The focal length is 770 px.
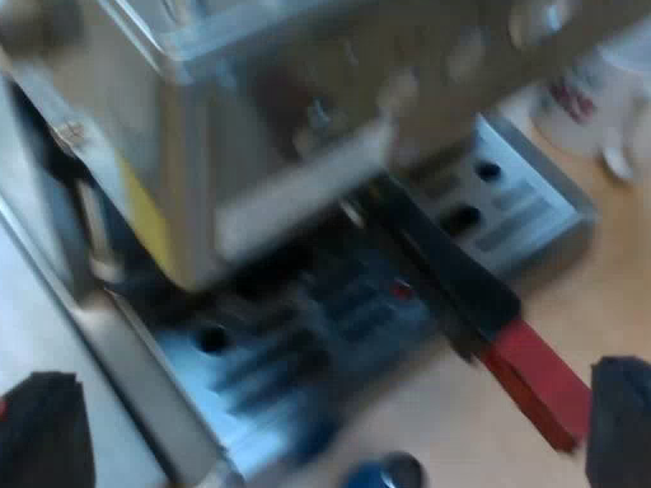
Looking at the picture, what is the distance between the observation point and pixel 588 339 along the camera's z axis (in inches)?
20.54

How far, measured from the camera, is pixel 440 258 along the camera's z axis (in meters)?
0.309

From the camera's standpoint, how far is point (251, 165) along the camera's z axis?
0.217 metres

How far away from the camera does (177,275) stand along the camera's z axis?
0.244 m

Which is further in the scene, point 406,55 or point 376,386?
point 376,386

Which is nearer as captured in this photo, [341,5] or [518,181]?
[341,5]

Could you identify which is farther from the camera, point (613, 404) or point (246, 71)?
point (246, 71)

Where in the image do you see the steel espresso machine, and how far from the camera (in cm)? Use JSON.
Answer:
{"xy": [291, 89], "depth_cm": 20.4}

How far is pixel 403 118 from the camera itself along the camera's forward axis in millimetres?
257

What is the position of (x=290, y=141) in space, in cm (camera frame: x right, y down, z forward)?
(-1.0, -2.9, 22.2)

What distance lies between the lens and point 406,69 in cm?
23.4

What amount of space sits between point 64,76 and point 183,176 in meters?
0.061

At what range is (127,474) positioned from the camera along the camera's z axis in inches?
15.25

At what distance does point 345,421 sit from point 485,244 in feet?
0.463

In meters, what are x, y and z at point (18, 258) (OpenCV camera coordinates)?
(-0.175, 0.008, 0.442)

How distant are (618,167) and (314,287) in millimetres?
287

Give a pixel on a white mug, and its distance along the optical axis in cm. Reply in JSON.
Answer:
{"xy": [616, 89], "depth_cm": 55.2}

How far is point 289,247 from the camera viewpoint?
465 mm

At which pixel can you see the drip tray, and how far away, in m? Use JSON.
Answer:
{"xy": [291, 343], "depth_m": 0.431}

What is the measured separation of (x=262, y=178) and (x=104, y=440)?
8.93 inches
